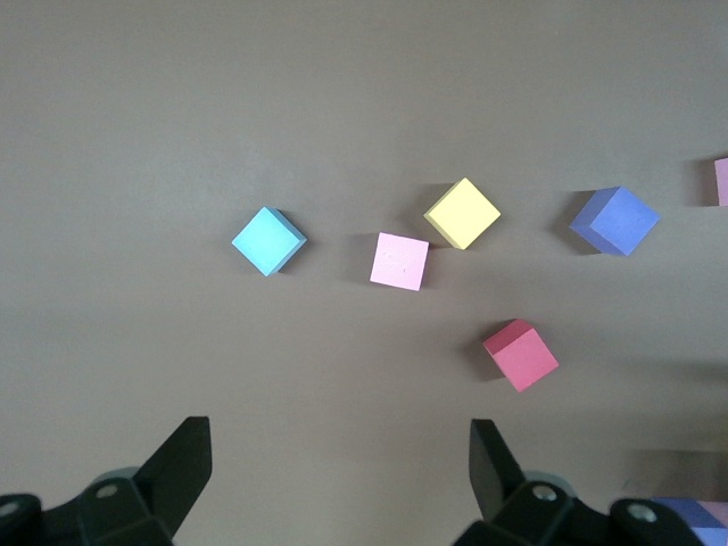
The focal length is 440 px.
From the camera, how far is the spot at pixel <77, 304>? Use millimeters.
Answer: That's 608 mm.
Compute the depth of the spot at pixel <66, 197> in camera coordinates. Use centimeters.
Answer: Roughly 59.1 cm from the viewpoint.
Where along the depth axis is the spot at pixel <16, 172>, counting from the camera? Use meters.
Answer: Estimated at 0.589 m.
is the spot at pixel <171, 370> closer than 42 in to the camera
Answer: Yep
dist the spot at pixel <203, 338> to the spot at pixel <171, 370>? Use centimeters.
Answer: Just about 6.7 cm.
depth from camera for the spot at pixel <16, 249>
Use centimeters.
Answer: 60.1 cm, roughly.
